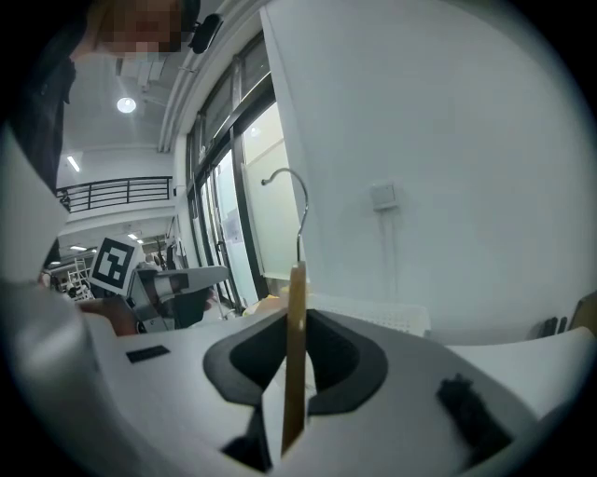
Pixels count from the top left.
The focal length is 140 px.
[request] How far is the spot at pixel (188, 313) located from the spot at pixel (181, 213), in cm? Round it.
[reply] 408 centimeters
[request] Guess how far the spot at pixel (326, 212) is from the lens. (in cm) Round it.
[reply] 58 centimeters
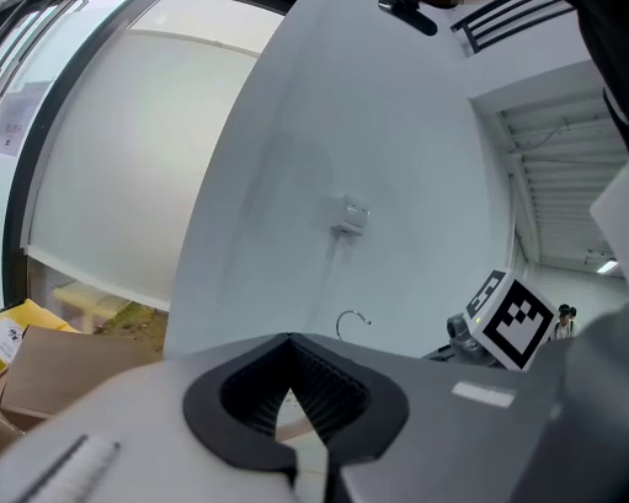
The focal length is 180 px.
[request] How far is the spot at pixel (352, 196) located from the spot at pixel (316, 117), in cm? Round it.
[reply] 23 centimeters
[request] Guess how far the spot at pixel (451, 134) is from the lens. (in cm) Round it.
[reply] 72 centimeters
